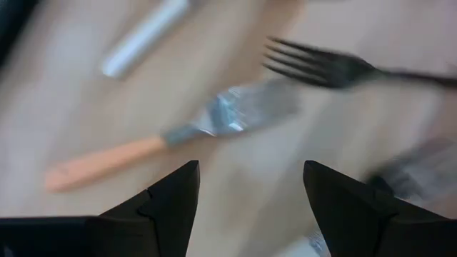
Should a person facing the camera turn left to look at the dark fork seen at (x=335, y=68)? yes
Suppose this photo were printed on window glass so it reads correctly from indoors. Seen from outdoors, is the dark fork seen at (x=335, y=68) to the left or right of the orange-handled fork seen at (x=171, y=135)? left
